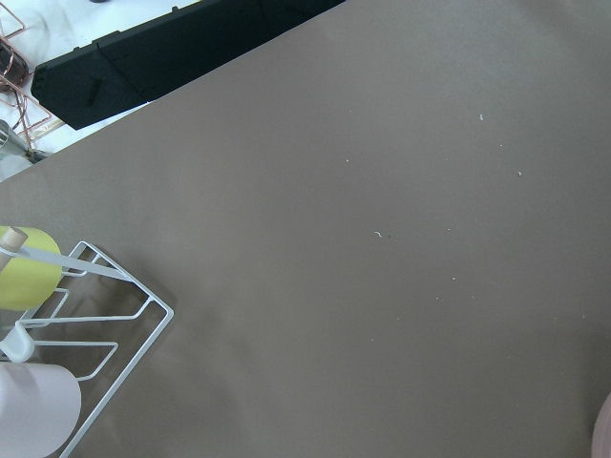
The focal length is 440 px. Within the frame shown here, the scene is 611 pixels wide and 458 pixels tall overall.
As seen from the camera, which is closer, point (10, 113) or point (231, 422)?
point (231, 422)

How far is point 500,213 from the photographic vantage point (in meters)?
0.441

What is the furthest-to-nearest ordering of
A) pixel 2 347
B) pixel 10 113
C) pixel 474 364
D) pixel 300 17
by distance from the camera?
pixel 10 113
pixel 300 17
pixel 474 364
pixel 2 347

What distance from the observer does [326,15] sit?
1.700ft

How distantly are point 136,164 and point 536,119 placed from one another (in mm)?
434

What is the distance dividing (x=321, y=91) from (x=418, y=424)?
0.356m

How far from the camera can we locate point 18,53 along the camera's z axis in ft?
2.123

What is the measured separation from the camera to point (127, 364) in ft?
1.482

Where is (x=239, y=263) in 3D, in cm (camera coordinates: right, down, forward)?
(-7.0, 3.4, 46.3)

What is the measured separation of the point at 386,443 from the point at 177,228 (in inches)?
11.78

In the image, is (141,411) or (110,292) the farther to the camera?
(110,292)

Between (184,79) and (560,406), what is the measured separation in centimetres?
55.6

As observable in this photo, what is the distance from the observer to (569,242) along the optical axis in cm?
42.7

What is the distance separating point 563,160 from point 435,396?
0.266m

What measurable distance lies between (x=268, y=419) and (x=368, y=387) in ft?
0.329

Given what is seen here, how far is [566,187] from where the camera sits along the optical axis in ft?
1.440

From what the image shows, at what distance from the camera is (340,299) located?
0.441 meters

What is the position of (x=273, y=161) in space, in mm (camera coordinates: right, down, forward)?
(-35, -76, 484)

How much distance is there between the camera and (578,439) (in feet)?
1.273

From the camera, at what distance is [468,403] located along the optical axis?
406 mm

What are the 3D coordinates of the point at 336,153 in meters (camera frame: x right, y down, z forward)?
(0.033, -0.084, 0.477)

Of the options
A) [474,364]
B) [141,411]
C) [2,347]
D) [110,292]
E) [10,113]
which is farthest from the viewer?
[10,113]

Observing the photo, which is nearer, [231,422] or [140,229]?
[231,422]
